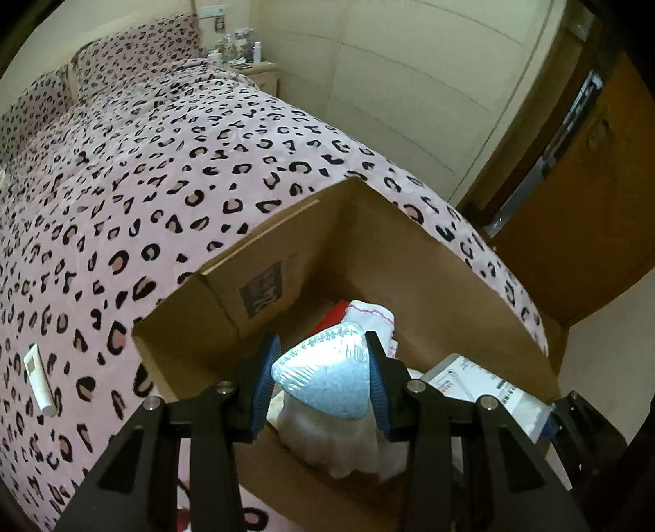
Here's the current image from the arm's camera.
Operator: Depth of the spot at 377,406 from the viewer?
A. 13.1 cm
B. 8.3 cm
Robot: B
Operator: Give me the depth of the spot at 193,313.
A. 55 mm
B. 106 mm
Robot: B
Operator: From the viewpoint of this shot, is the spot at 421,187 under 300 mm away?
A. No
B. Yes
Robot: A
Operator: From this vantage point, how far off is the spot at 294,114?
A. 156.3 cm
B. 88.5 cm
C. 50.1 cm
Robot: C
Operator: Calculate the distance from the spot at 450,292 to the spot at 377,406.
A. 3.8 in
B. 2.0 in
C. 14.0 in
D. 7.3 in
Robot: A
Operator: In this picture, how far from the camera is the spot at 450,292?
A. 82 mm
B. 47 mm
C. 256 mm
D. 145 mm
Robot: D
